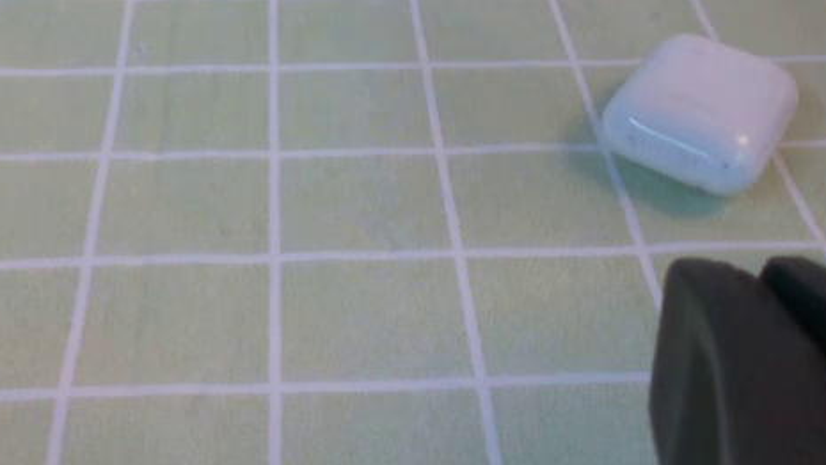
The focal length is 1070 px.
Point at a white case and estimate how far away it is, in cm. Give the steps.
Location: (698, 114)
Endpoints: (627, 79), (777, 143)
Apparent size = sqrt((777 - 627)^2 + (143 - 79)^2) = 163 px
Real size: about 4.3 cm
Depth = focal length * real size / apparent size = 1070 * 4.3 / 163 = 28.2 cm
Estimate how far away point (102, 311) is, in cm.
26.6
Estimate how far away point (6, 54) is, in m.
0.34
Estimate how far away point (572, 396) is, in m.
0.25
